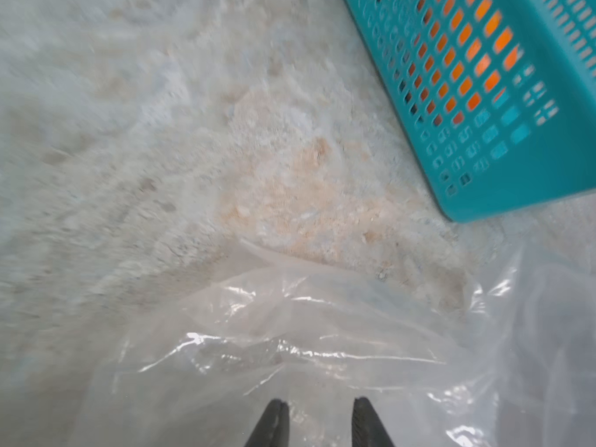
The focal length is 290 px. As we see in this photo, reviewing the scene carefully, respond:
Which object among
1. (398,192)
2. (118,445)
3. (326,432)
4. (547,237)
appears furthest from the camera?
(547,237)

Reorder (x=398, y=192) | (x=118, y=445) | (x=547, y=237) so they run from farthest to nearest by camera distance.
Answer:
1. (x=547, y=237)
2. (x=398, y=192)
3. (x=118, y=445)

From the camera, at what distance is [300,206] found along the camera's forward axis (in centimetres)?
16.4

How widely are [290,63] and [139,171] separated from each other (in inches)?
4.98

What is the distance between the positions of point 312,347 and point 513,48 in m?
0.165

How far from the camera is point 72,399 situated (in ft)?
0.327

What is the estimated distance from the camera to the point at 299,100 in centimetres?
19.9

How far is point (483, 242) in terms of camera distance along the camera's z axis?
0.213m

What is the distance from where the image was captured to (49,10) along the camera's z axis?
158 mm

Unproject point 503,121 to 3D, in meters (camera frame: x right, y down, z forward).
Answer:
(0.109, -0.050, 0.150)

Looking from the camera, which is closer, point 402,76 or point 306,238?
point 306,238

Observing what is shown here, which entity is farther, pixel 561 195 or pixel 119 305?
pixel 561 195

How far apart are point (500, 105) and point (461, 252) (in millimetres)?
92

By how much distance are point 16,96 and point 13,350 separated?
0.321 ft

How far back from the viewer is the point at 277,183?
0.165 meters

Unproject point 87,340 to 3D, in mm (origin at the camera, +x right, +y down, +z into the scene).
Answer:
(-74, 39, 108)

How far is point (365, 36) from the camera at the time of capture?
0.817ft

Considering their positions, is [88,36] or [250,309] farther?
[88,36]

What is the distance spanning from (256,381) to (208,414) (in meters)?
0.020

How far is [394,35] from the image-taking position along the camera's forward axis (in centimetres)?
21.9

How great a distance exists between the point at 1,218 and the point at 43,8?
0.106 meters

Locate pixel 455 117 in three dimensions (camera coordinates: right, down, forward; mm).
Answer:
(98, -61, 179)

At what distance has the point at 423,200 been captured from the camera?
0.673 feet
